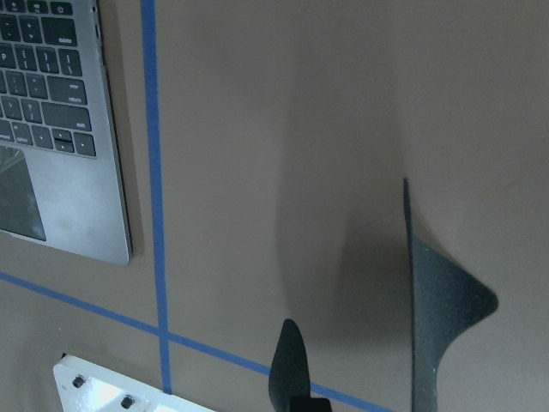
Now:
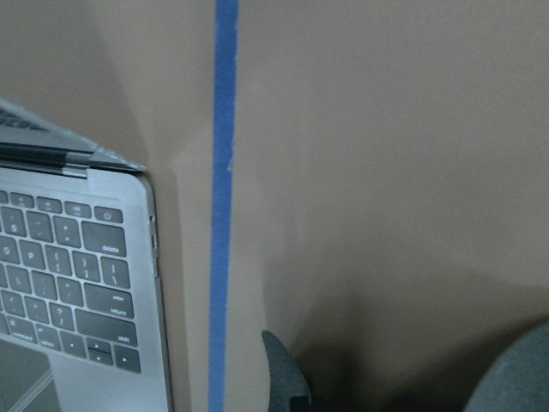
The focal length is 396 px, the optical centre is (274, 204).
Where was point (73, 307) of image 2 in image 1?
[40, 101]
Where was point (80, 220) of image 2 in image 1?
[40, 16]
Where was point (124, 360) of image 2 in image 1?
[82, 145]
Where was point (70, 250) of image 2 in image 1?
[34, 46]
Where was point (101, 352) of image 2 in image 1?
[64, 141]
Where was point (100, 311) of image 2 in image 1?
[61, 101]
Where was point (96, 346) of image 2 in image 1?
[60, 135]
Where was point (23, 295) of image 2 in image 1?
[0, 96]
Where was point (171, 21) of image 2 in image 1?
out of view
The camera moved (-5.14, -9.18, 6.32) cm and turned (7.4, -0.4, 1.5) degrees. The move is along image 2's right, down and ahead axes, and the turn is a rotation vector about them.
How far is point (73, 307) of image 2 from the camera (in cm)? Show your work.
In image 1: (40, 101)
Lens distortion: small
With the camera's turn undone = (40, 101) rotated by (-7.4, 0.4, -1.5) degrees = (47, 160)
Shift in y = 160 - 307 = -147 px
Pixels from centre = 160 - 204 = -44 px
Depth = (focal length · move down - pixels from centre · move ahead) / shift = (396 · (-9.18) - (-44) · 6.32) / (-147) = (-3635.28 - (-278.08)) / (-147) = -3357.2 / (-147) = 22.8 cm
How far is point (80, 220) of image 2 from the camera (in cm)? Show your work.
In image 1: (40, 16)
Lens distortion: small
With the camera's turn undone = (40, 16) rotated by (-7.4, 0.4, -1.5) degrees = (51, 82)
Shift in y = 82 - 220 = -138 px
Pixels from centre = 82 - 204 = -122 px
Depth = (focal length · move down - pixels from centre · move ahead) / shift = (396 · (-9.18) - (-122) · 6.32) / (-138) = (-3635.28 - (-771.04)) / (-138) = -2864.24 / (-138) = 20.8 cm
